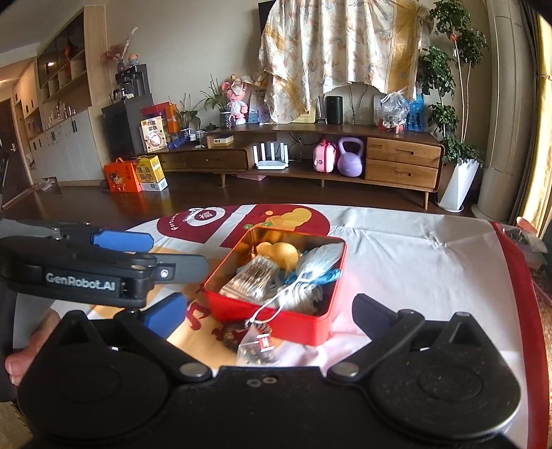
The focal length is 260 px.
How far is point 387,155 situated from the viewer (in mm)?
1472

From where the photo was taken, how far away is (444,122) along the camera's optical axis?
130.7cm

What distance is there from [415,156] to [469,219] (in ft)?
3.642

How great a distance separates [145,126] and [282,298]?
7.494 ft

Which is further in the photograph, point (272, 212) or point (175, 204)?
point (175, 204)

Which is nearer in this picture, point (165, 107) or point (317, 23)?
point (317, 23)

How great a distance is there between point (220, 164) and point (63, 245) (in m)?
1.951

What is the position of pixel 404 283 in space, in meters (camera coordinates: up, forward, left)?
(-0.085, 0.413, -0.241)

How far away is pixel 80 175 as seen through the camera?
2.742 metres

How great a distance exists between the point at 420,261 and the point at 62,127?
3.960 meters

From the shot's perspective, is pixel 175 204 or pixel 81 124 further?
pixel 81 124

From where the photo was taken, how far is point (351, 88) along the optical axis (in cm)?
160.1

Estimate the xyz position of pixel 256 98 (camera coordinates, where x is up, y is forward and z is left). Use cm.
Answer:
(110.0, 186.0, 11.7)

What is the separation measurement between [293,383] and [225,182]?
6.961ft

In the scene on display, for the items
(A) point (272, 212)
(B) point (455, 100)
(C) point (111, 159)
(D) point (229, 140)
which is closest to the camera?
(A) point (272, 212)

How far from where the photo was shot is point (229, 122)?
1846mm

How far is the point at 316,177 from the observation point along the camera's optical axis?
1.748 m

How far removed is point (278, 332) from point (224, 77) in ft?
7.024

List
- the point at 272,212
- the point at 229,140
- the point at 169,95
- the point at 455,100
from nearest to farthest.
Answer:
the point at 272,212 < the point at 455,100 < the point at 229,140 < the point at 169,95

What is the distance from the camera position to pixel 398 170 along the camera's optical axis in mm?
1497

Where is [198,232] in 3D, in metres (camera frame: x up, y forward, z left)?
(0.006, 0.609, 0.176)

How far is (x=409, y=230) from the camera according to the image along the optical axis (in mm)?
545

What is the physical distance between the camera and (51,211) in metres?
2.251
